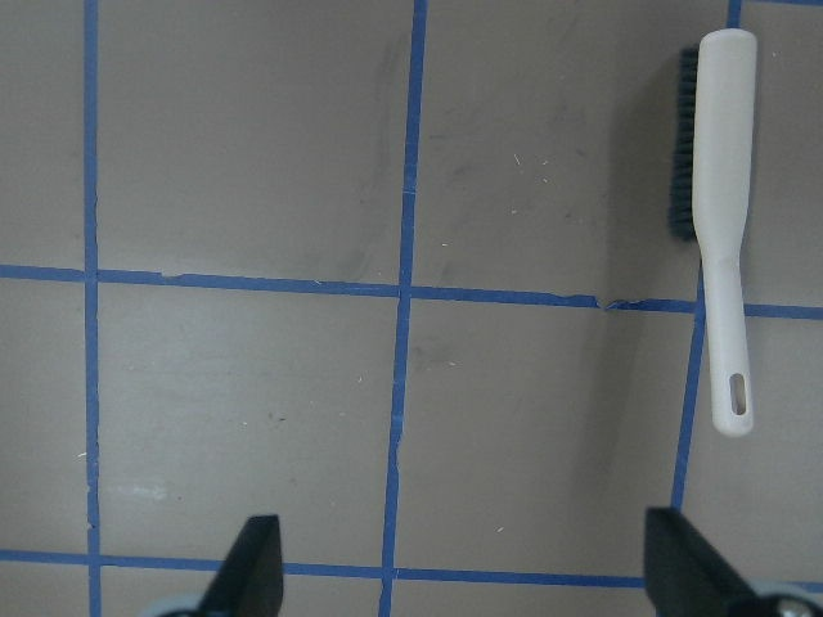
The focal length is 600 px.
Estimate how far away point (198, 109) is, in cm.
44.5
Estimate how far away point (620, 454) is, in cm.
49.0
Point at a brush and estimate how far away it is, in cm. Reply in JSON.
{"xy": [715, 95], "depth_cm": 40.1}
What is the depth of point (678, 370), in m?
0.481
